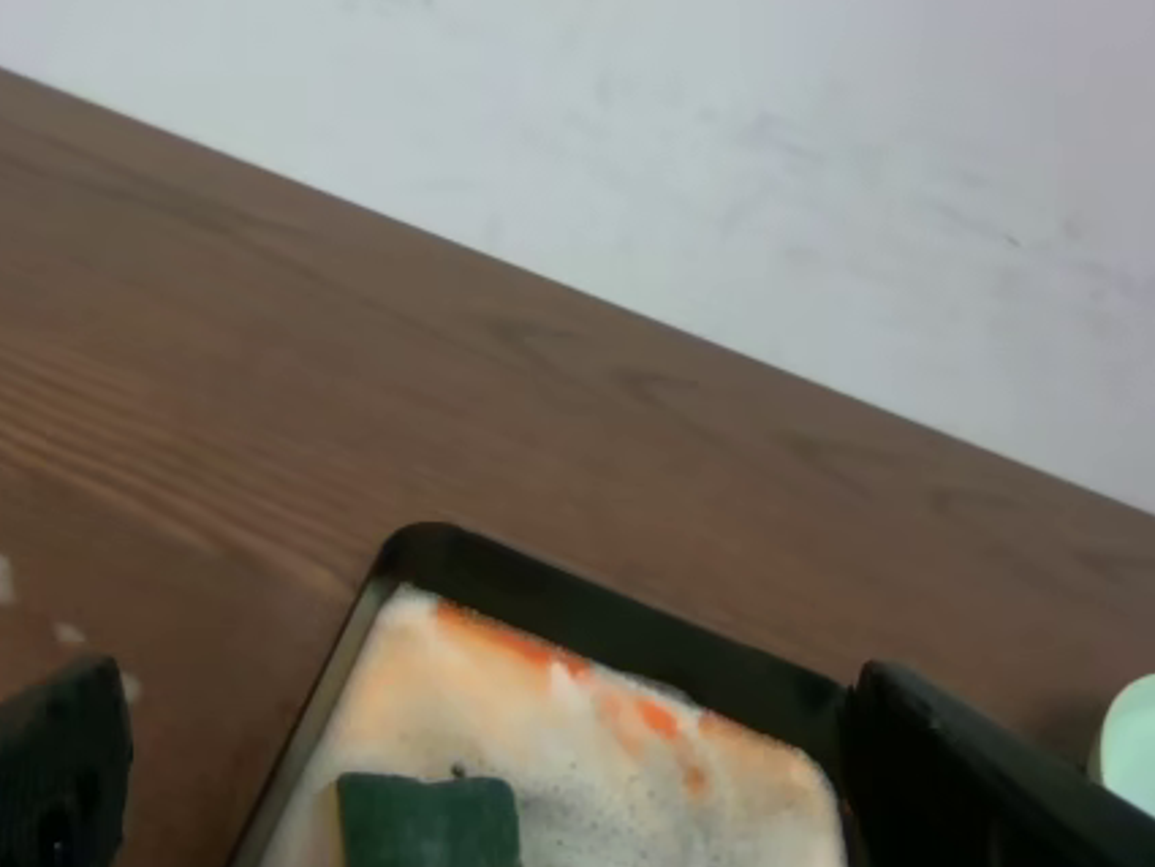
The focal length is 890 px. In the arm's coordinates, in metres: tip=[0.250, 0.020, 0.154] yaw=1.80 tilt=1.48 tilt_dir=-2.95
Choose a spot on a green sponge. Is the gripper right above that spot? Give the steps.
Green sponge: pixel (430, 830)
Going straight down, the gripper lands: below the image
Offset right in the image ≈ 0.033 m
Offset up in the image ≈ 0.070 m
Image right, in the arm's axes = (cos(yaw), sin(yaw)) = (cos(1.80), sin(1.80)) = (-0.227, 0.974)
Image up, in the arm's axes = (-sin(yaw), cos(yaw)) = (-0.974, -0.227)
Move = offset right · image right + offset up · image up = 0.033 · (-0.227, 0.974) + 0.070 · (-0.974, -0.227) = (-0.076, 0.016) m
New position = tip + move = (0.250, 0.020) + (-0.076, 0.016) = (0.174, 0.036) m
Length of the move = √((-0.076)² + 0.016²) = 0.078 m
Lined up (within 0.02 m)? 0.078 ≥ 0.02, so no
